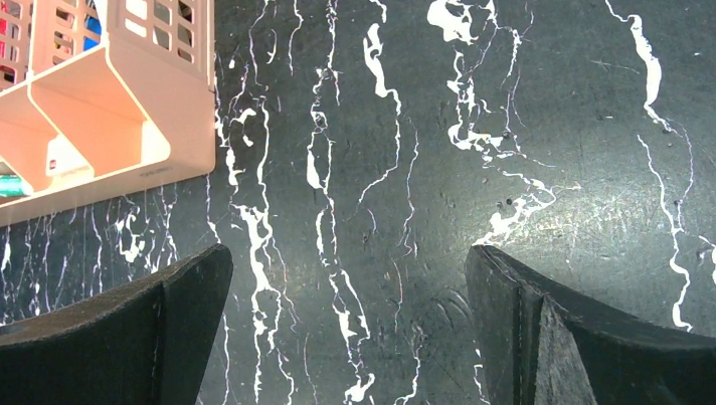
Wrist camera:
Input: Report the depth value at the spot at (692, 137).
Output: Its depth is about 20 centimeters.
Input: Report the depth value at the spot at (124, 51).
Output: Its depth is about 28 centimeters.
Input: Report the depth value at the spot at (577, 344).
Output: Its depth is about 7 centimeters.
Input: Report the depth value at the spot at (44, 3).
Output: Its depth is about 32 centimeters.
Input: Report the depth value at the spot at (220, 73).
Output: Its depth is about 35 centimeters.
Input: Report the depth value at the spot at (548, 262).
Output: Its depth is about 22 centimeters.
